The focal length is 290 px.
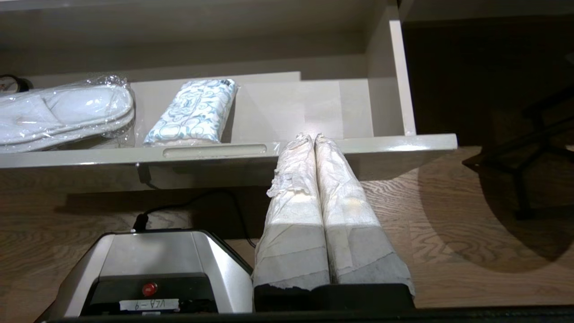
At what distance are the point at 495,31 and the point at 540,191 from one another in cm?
56.8

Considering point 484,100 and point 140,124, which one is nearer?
point 140,124

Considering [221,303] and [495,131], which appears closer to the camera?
[221,303]

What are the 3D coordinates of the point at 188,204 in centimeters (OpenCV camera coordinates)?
(-31.7, 13.2, 91.0)

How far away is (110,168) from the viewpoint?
0.362m

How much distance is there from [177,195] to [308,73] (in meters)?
0.598

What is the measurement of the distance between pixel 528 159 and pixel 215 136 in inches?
37.51

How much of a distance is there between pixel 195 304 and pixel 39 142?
1.436 ft

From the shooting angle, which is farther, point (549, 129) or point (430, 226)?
point (430, 226)

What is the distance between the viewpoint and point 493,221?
33.95 inches

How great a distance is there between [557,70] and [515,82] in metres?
0.150

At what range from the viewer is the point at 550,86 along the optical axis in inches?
37.37

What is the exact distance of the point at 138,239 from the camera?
647 millimetres

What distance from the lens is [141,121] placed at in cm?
55.5

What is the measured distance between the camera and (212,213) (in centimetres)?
90.1

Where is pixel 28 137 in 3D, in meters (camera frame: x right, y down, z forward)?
(-0.476, -0.048, 0.520)

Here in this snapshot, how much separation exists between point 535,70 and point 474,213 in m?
0.550

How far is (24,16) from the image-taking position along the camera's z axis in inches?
18.31

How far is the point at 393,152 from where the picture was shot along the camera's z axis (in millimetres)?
334

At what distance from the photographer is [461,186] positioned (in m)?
0.887

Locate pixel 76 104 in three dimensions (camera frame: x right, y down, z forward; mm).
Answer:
(-387, -106, 518)
